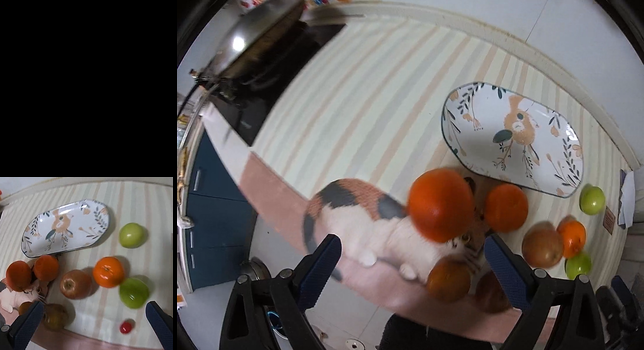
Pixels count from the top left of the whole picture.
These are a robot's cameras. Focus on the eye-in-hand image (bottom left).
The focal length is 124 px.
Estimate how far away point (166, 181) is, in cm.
28.8
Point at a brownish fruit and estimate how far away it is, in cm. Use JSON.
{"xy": [55, 317], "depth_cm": 22.1}
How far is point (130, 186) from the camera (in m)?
0.331
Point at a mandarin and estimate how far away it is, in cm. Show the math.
Position in the image: (108, 272)
Opposite edges: (101, 258), (115, 286)
Size in pixels = sqrt((115 - 101)^2 + (286 - 258)^2) = 31 px
Real size: about 6.1 cm
Distance from the camera = focal length * real size / size in pixels = 124 * 6.1 / 31 = 24.4 cm
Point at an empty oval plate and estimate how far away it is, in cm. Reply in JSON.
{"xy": [65, 229], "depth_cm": 32.8}
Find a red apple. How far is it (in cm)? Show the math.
Position in the image: (75, 284)
Opposite edges: (60, 280), (90, 288)
Size in pixels = sqrt((90 - 60)^2 + (288 - 280)^2) = 31 px
Real size: about 5.9 cm
Distance from the camera = focal length * real size / size in pixels = 124 * 5.9 / 31 = 23.6 cm
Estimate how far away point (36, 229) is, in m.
0.358
